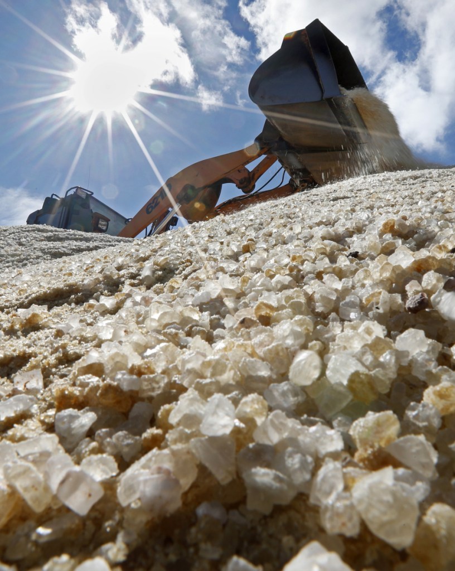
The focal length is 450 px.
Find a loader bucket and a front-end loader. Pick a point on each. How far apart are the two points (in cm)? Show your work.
Loader bucket: pixel (310, 101), depth: about 422.6 cm
Front-end loader: pixel (289, 136), depth: about 471.8 cm
Difference in the image plane: about 20.7 cm
Depth difference = 471.8 - 422.6 = 49.2 cm
Total distance = sqrt(difference in the image plane^2 + depth difference^2) = sqrt(20.7^2 + 49.2^2) = 53.4 cm
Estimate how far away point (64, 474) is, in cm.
119.8
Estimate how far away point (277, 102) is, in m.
4.365
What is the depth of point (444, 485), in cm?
118.6
